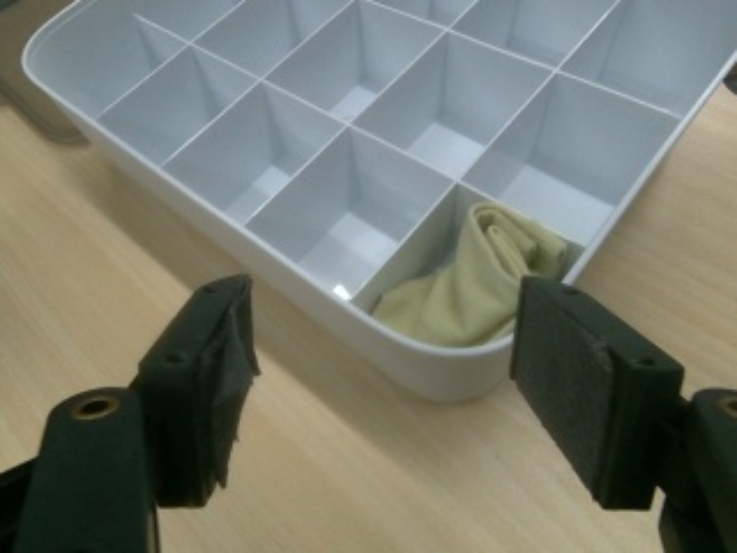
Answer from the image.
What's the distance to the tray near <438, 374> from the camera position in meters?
0.175 m or so.
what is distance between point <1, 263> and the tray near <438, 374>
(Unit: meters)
About 0.281 m.
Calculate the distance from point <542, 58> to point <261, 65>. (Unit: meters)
Straight line: 0.179 m.
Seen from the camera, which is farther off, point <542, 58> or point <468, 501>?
My answer is point <542, 58>.
